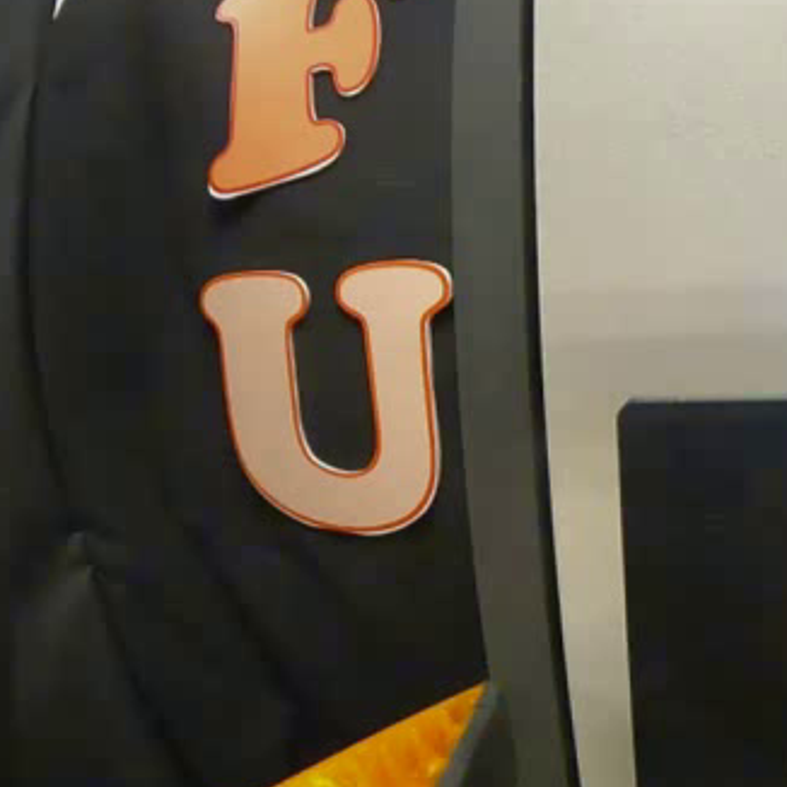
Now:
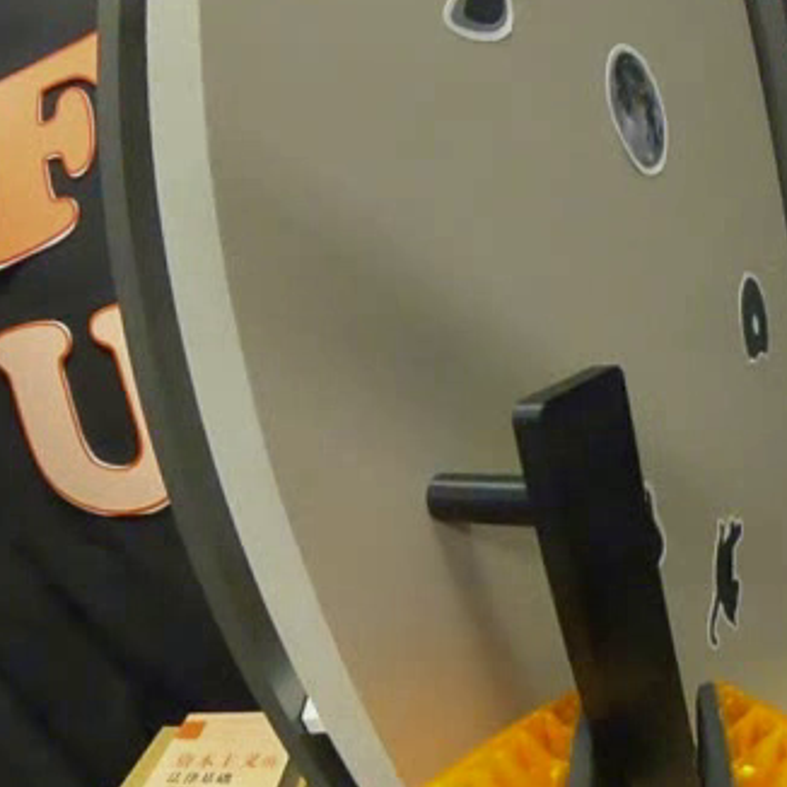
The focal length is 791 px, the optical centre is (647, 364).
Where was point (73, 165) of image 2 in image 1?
[347, 81]
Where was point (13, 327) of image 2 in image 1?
[235, 273]
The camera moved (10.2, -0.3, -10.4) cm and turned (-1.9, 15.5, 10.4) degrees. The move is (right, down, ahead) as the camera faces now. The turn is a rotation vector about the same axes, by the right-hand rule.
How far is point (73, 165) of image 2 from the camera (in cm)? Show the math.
Match in image 1: (347, 81)
Lens distortion: too large to triangulate
Depth by eye ~ 70.8 cm
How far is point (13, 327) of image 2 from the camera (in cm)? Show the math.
Match in image 1: (235, 273)
Lens distortion: too large to triangulate
Depth by eye ~ 72.3 cm
